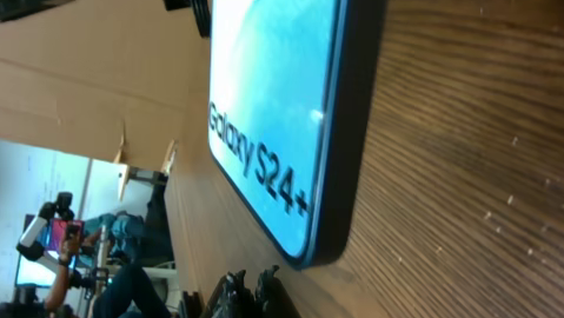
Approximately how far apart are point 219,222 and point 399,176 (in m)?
0.297

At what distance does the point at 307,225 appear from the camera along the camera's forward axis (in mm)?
63

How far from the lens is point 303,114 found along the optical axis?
6.4 cm

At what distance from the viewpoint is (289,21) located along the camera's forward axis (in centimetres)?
6.8

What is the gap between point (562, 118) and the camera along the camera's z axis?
0.138 metres

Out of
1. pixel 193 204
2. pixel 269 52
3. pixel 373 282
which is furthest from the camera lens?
pixel 193 204

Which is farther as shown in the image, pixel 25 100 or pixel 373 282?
pixel 25 100

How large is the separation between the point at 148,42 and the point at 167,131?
0.186 meters

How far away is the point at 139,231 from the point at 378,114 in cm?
363.7

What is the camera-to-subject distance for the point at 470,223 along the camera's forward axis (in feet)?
0.532

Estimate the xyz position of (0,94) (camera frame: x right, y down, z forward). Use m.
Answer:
(-0.531, -0.121, 0.684)

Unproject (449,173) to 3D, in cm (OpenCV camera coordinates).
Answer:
(7.5, 0.7, 17.7)

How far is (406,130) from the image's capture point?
0.206 meters

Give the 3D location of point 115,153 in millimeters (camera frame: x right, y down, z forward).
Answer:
(-350, -11, 785)

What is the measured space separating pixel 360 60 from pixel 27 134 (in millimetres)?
832

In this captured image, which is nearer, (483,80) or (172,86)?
(483,80)

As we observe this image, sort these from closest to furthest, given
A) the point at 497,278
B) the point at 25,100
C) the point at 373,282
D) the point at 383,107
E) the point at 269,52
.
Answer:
1. the point at 269,52
2. the point at 497,278
3. the point at 373,282
4. the point at 383,107
5. the point at 25,100

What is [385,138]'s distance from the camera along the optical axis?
0.722ft

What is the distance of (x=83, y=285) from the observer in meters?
2.369

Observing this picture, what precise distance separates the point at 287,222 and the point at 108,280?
2436 millimetres

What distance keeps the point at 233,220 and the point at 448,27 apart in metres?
0.294

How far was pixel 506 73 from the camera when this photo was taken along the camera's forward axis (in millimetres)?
160

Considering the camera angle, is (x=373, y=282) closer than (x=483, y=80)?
No
